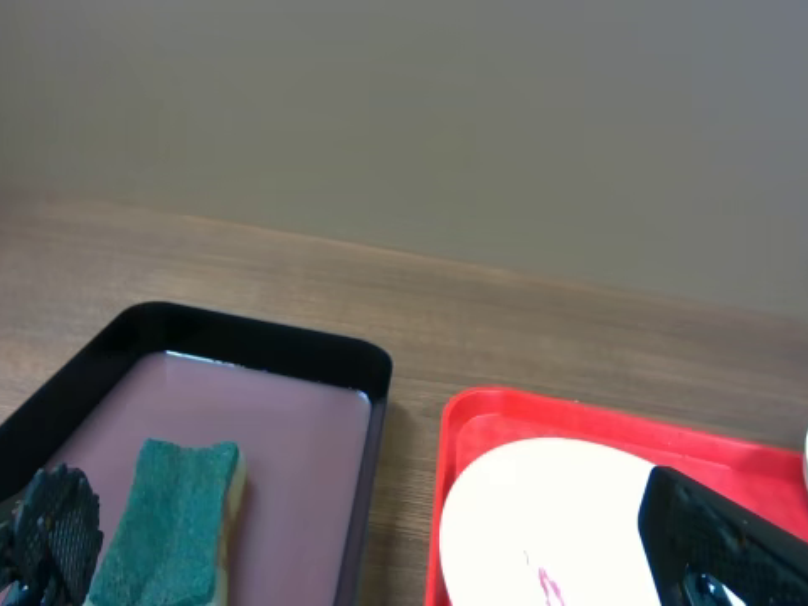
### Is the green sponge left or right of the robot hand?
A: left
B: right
A: left

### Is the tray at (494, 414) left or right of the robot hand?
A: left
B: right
B: right

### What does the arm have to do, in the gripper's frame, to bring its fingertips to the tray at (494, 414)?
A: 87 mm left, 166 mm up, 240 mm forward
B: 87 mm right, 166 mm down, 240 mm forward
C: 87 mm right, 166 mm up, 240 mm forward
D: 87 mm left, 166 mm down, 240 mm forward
B: 87 mm right, 166 mm down, 240 mm forward

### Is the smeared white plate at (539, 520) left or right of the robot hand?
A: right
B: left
A: right

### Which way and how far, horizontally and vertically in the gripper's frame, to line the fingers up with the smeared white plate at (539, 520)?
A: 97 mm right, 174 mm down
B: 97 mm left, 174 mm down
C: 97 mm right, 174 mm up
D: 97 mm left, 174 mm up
A: 97 mm right, 174 mm down

